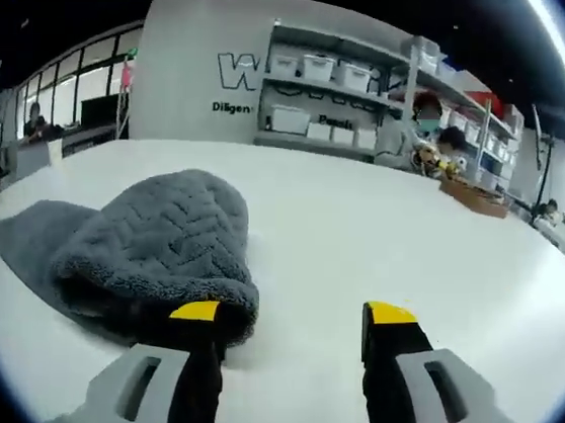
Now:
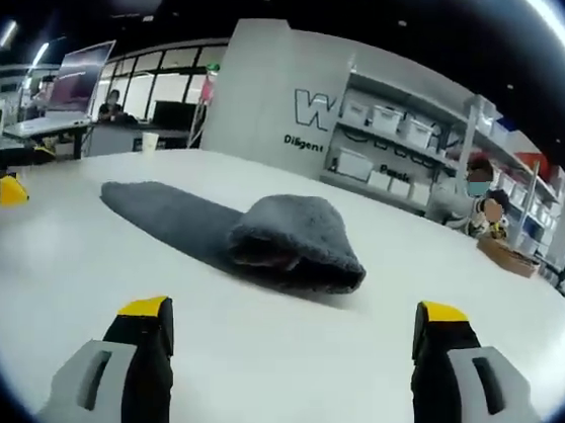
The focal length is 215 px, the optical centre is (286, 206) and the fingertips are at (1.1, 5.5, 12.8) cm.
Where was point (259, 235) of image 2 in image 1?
[64, 272]
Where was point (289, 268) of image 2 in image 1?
[132, 314]
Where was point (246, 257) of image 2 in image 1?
[74, 304]
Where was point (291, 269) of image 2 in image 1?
[135, 315]
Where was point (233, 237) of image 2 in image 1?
[51, 278]
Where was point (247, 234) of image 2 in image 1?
[54, 273]
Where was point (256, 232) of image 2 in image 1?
[61, 268]
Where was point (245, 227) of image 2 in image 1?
[55, 261]
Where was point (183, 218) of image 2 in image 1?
[48, 246]
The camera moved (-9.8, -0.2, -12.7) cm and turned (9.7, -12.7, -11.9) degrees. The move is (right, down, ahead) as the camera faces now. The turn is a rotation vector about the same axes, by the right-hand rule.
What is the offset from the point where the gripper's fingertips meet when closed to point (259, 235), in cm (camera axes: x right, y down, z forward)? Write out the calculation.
In image 1: (64, 272)
Lens distortion: too large to triangulate
Depth by eye ≈ 22.7 cm
Right of the camera = (x - centre x) · depth / focal length = (259 - 286) · 22.7 / 215 = -2.9 cm
Down from the camera = (y - centre y) · depth / focal length = (235 - 206) · 22.7 / 215 = 3.1 cm
From the fingertips = (right, down, depth) - fingertips = (-2.9, 3.1, 22.7) - (1.1, 5.5, 12.8) = (-4.0, -2.4, 9.9) cm
Would closing now pinch that exact spot? no
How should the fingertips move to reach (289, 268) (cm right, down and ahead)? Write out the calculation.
In image 1: (132, 314)
Lens distortion: too large to triangulate
Depth by eye ≈ 24.3 cm
Right of the camera ≈ 0.3 cm
Down from the camera ≈ 7.3 cm
From the fingertips = (right, down, depth) - fingertips = (0.3, 7.3, 24.3) - (1.1, 5.5, 12.8) = (-0.8, 1.8, 11.5) cm
Would closing now pinch that exact spot? no
